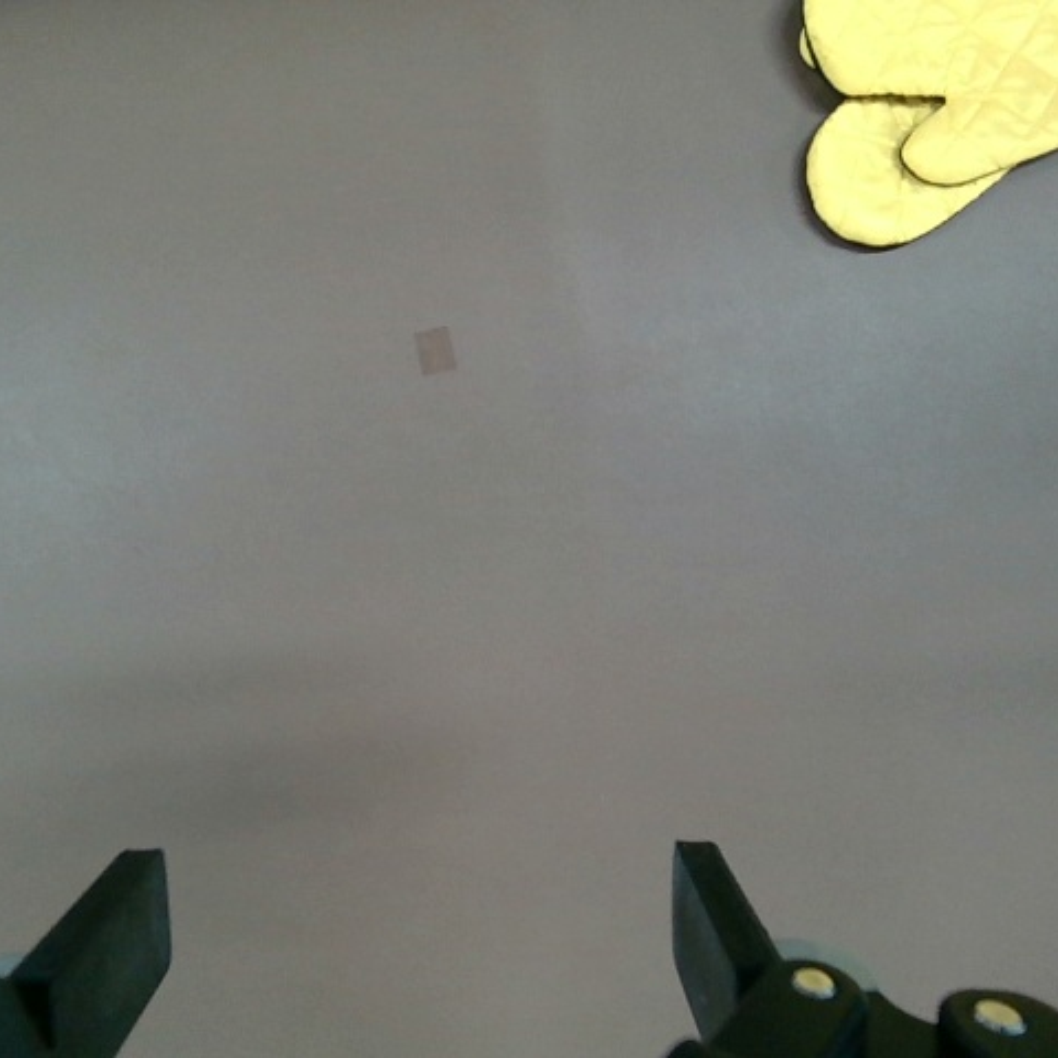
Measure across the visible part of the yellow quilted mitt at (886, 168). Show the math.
Physical span: about 10.1 cm
Endpoints: (834, 110), (937, 225)
Span in pixels = sqrt((937 - 834)^2 + (225 - 110)^2) = 154 px
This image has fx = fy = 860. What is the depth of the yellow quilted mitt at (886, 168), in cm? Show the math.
Depth = focal length * physical span / span in pixels = 860 * 10.1 / 154 = 56.4 cm
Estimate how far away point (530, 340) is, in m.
0.583
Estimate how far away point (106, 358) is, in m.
0.596
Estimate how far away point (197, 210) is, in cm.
58.8
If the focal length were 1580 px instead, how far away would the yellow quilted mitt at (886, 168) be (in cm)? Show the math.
Depth = focal length * physical span / span in pixels = 1580 * 10.1 / 154 = 103.6 cm
